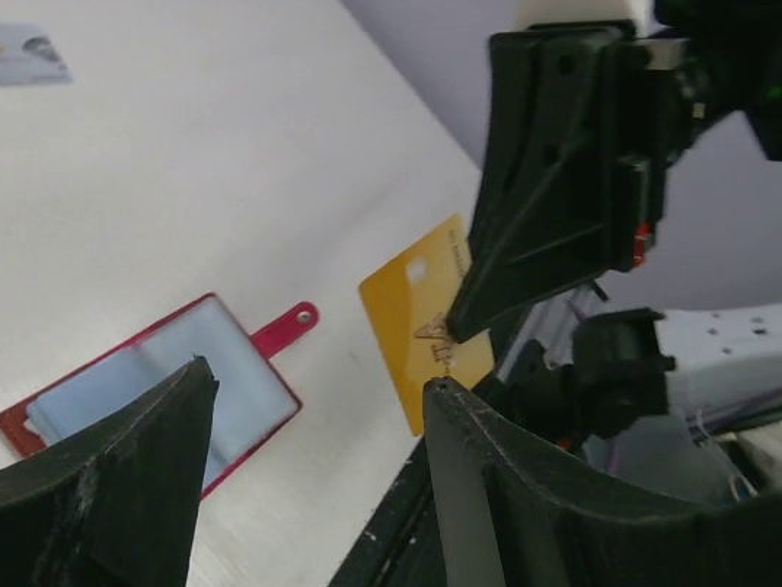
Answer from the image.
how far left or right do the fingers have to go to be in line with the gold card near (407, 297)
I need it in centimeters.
3.0 centimeters right
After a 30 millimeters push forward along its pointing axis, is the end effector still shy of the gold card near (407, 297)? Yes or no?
yes
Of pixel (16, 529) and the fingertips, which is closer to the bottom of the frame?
pixel (16, 529)
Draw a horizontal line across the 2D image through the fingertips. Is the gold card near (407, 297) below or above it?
above
